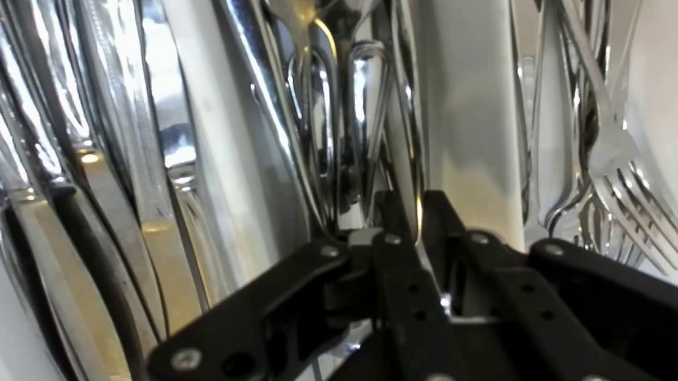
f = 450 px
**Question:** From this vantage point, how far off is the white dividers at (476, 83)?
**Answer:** Depth: 6.0 in.

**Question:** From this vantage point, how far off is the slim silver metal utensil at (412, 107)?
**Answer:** Depth: 6.8 in.

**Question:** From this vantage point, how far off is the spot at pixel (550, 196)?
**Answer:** Depth: 8.0 in.

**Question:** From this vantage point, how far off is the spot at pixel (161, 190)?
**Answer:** Depth: 6.5 in.

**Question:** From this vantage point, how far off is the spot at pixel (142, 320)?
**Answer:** Depth: 7.1 in.

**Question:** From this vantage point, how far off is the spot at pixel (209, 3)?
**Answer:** Depth: 5.7 in.

